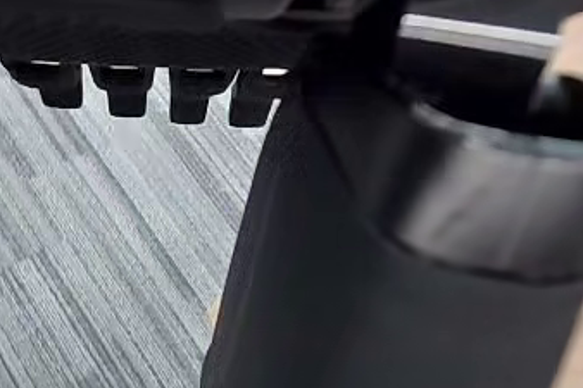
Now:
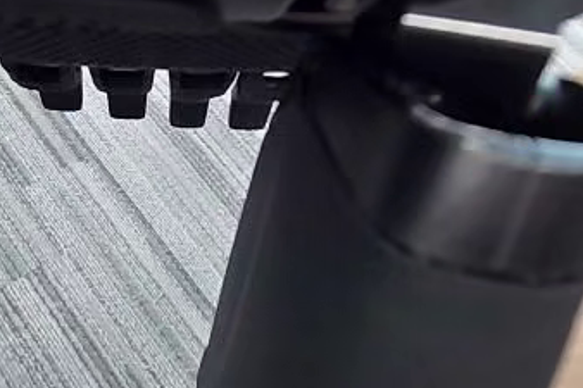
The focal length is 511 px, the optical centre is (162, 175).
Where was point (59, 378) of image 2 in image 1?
[56, 344]
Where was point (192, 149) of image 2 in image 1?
[184, 145]
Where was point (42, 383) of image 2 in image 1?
[41, 348]
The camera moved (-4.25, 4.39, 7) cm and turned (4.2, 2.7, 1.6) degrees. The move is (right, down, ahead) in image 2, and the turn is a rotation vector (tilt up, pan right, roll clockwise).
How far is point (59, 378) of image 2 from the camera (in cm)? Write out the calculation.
In image 1: (56, 344)
Lens distortion: small
Without the rotation = (56, 344) rotated by (-4.2, -2.7, -1.6) degrees = (33, 392)
Parallax in x = 33 - 59 = -26 px
Pixels from centre = 33 - 162 = -129 px
Depth = (focal length * move right - pixels from centre * move ahead) / parallax = (511 * (-4.25) - (-129) * 7) / (-26) = (-2171.75 - (-903)) / (-26) = -1268.75 / (-26) = 48.8 cm
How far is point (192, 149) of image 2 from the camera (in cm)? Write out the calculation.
In image 1: (184, 145)
Lens distortion: small
Without the rotation = (184, 145) rotated by (-4.2, -2.7, -1.6) degrees = (160, 182)
Parallax in y = 182 - 149 = 33 px
Pixels from centre = 182 - 175 = 7 px
Depth = (focal length * move down - pixels from centre * move ahead) / parallax = (511 * 4.39 - 7 * 7) / 33 = (2243.29 - 49) / 33 = 2194.29 / 33 = 66.5 cm
